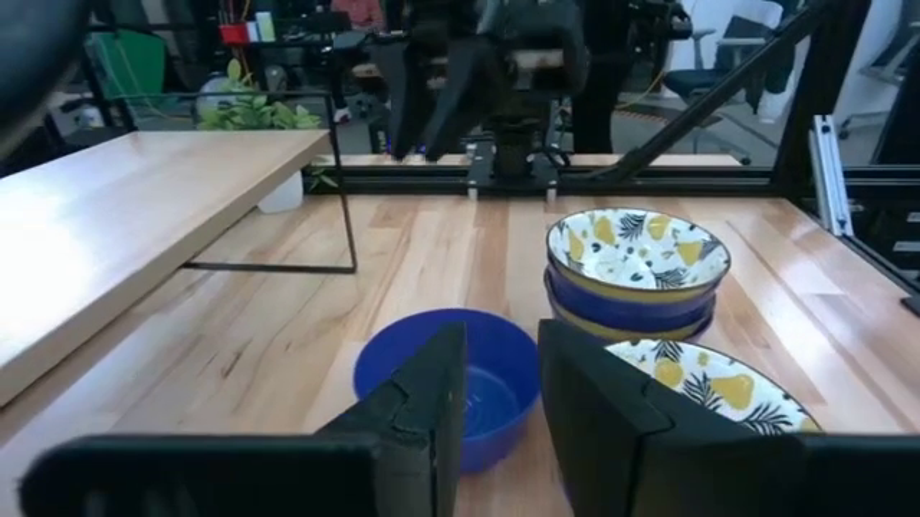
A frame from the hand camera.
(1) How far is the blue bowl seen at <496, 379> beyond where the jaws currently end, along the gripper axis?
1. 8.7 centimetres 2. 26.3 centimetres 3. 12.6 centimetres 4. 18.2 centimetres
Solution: 4.
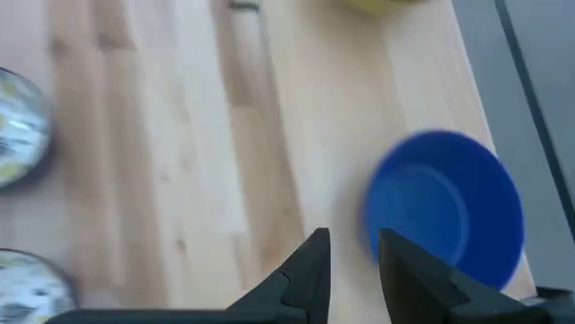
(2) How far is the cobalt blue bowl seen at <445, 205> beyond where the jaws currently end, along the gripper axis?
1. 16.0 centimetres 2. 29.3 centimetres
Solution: 1.
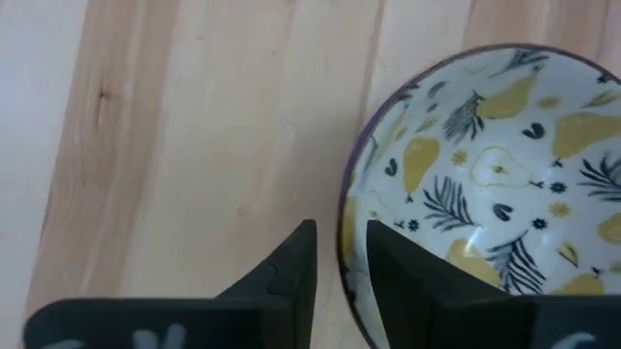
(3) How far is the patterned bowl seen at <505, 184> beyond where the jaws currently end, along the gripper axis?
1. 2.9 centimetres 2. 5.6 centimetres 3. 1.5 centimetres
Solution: 1.
